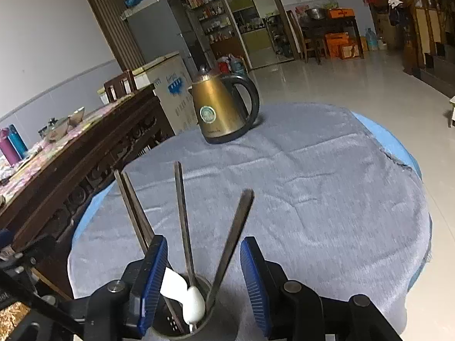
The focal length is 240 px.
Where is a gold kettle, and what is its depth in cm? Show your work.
Pixel: (224, 119)
Endpoints: (218, 72), (236, 138)
Size in pixels = √((236 − 218)² + (138 − 72)²) = 68 px
Actual size ≈ 20.1 cm
Depth = focal length × actual size / size in pixels = 240 × 20.1 / 68 = 70.9 cm
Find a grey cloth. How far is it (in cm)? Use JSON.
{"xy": [339, 213], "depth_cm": 34.1}
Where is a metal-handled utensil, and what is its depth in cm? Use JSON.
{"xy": [247, 195], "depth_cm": 15.4}
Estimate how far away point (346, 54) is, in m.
3.04
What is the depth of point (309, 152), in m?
0.50
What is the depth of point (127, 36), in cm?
264.6
